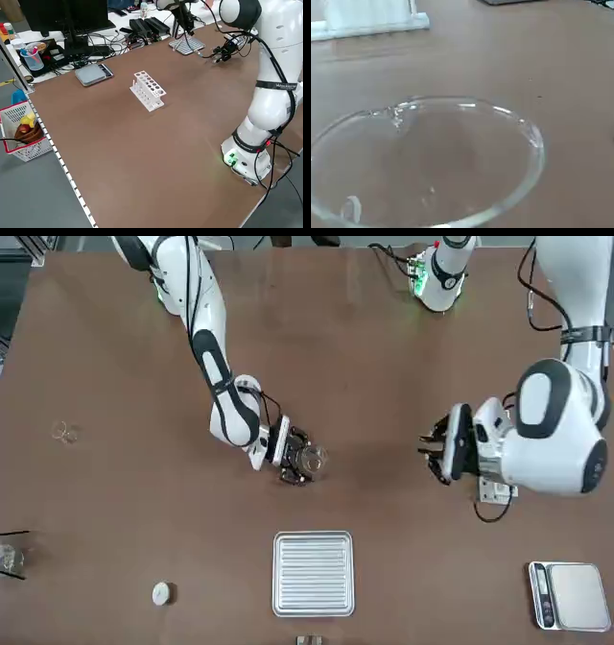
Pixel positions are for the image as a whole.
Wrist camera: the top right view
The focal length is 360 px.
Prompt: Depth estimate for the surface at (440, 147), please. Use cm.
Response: 18.3

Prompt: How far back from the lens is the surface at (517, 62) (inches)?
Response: 19.0

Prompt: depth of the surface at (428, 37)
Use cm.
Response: 62.5

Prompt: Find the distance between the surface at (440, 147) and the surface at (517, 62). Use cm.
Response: 32.2

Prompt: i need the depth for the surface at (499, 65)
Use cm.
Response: 47.5

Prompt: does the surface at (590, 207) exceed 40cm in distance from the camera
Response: no

